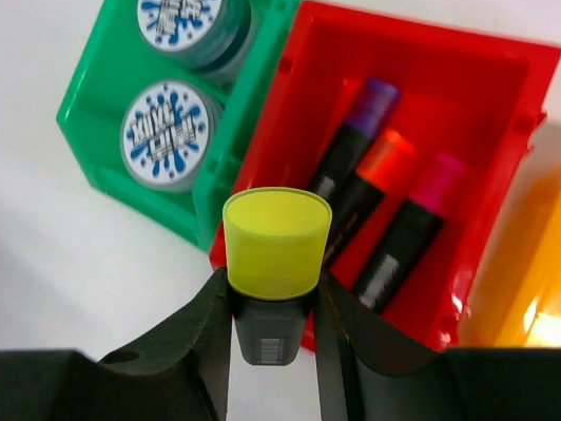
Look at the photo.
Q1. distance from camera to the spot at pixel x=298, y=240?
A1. 10.5 centimetres

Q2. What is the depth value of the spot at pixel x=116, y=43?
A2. 26.0 centimetres

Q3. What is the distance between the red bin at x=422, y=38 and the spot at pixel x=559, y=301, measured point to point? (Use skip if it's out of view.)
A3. 15.9 centimetres

